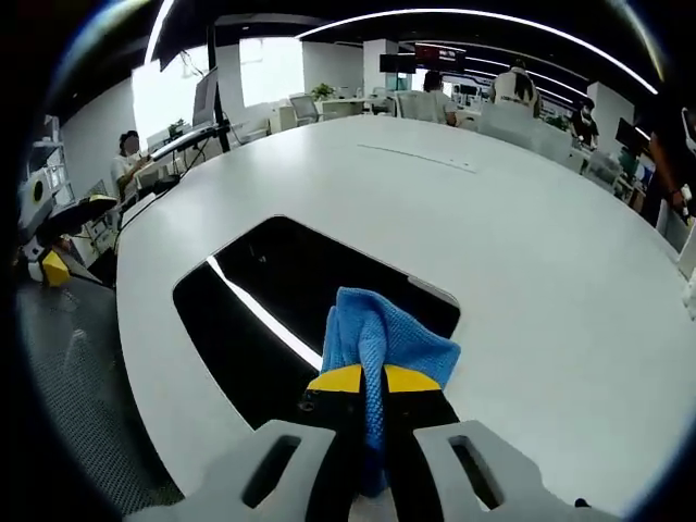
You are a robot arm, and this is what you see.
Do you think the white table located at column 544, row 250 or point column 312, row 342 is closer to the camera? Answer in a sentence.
Weighing the white table located at column 544, row 250 against point column 312, row 342 for camera distance, the nearer is point column 312, row 342.
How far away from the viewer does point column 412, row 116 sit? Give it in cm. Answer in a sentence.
The range from the camera to point column 412, row 116 is 187.3 centimeters.
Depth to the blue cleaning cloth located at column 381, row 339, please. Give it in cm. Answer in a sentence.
Seen from the camera, the blue cleaning cloth located at column 381, row 339 lies at a depth of 11.5 centimeters.
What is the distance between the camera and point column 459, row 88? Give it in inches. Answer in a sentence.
From where the picture was taken, point column 459, row 88 is about 155.7 inches away.
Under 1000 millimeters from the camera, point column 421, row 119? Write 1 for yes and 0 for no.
0
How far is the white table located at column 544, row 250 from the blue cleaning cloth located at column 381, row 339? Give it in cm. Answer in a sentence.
Between the white table located at column 544, row 250 and the blue cleaning cloth located at column 381, row 339, the distance is 23.5 centimeters.
